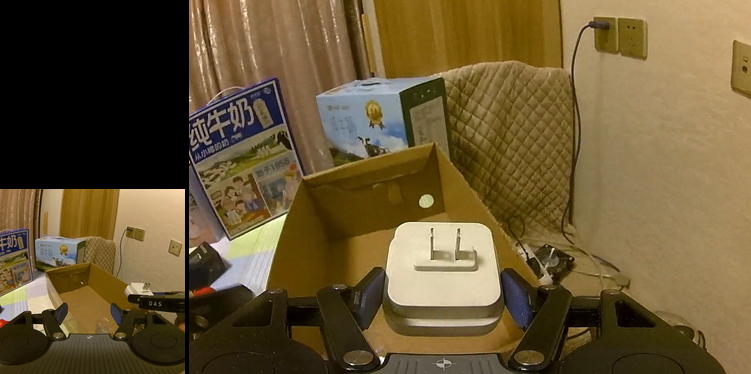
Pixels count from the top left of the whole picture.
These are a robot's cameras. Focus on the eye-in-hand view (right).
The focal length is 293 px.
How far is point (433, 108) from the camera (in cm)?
52.9
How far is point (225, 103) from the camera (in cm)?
40.7
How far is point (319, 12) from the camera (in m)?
1.131
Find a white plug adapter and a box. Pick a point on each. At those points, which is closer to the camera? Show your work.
White plug adapter: pixel (444, 284), depth ≈ 12.2 cm
Box: pixel (366, 203), depth ≈ 45.0 cm
Compare the depths: 12.2 < 45.0
Answer: white plug adapter
